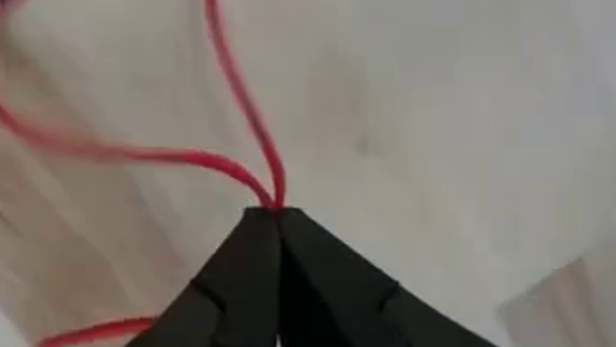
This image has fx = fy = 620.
Between point (473,265) and point (334,27), the nearer to the camera turns out to be point (334,27).
Point (433,214) sits 14.0 centimetres from the camera.
Of point (23,126) and point (267,336), the more remote from the camera is point (23,126).
In camera coordinates, point (353,290) has a depth of 7.5 centimetres.
The actual distance between point (182,67) and point (473,265) is close to 7.9 centimetres.
From point (267,336) to point (23,126) it is 7.5 centimetres.
